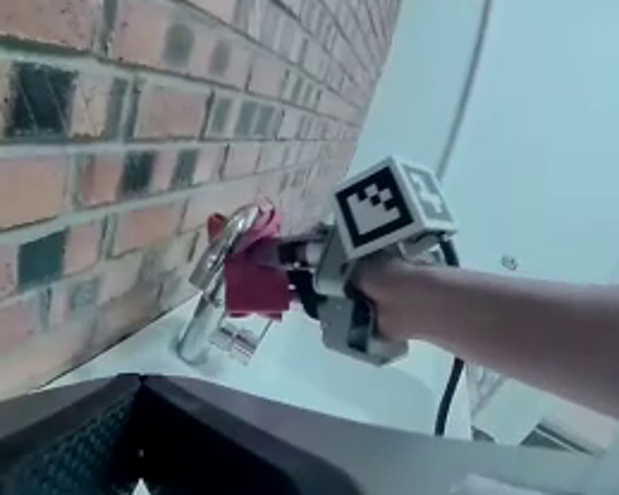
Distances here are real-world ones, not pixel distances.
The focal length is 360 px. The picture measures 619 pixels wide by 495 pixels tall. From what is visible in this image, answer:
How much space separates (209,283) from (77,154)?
17.1 centimetres

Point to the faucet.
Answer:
(209, 300)

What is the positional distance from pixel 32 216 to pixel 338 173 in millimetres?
1319

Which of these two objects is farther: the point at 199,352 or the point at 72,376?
the point at 199,352

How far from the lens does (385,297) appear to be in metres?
0.314

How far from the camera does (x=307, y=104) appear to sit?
0.688 m

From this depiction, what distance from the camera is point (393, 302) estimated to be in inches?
12.35

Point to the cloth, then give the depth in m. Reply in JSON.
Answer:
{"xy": [254, 269], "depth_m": 0.395}

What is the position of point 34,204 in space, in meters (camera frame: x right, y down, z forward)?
(-0.175, -0.027, 0.187)

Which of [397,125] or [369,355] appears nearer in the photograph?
[369,355]

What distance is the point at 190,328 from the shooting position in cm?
47.6

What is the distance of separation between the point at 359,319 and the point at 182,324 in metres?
0.296

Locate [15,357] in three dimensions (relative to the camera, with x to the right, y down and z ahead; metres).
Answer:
(-0.234, 0.104, 0.230)

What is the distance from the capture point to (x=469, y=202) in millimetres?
1645

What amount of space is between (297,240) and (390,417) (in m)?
0.532

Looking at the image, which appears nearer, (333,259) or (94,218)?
(94,218)

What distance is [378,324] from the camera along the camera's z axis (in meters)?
0.329

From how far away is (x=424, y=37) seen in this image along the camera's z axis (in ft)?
4.931

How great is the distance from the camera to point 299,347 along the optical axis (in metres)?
0.689
